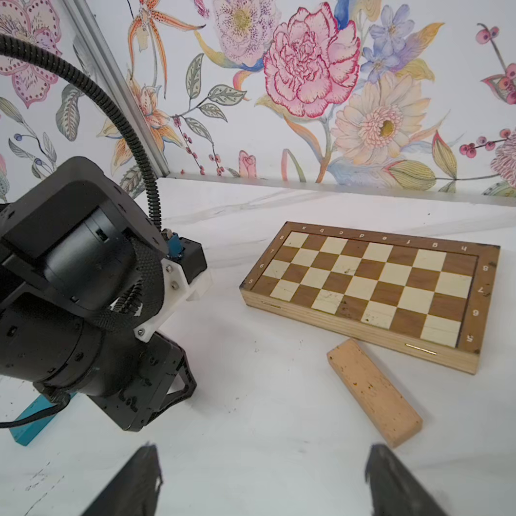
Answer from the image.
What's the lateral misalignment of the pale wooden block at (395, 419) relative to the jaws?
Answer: Something like 10.4 centimetres to the right.
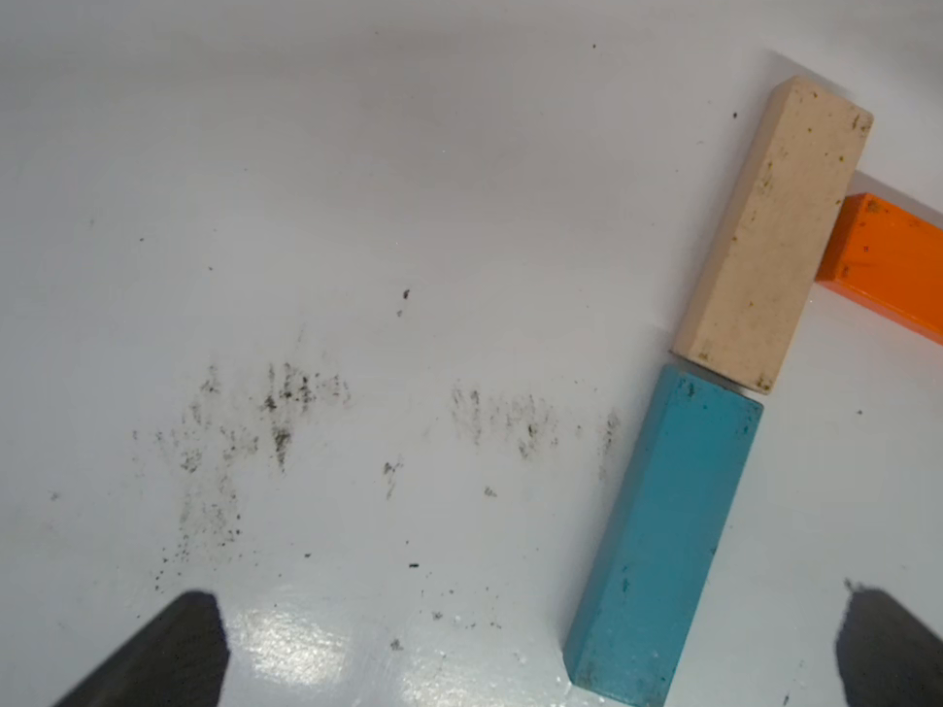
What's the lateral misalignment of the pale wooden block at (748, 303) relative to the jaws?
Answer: Something like 6.4 centimetres to the right.
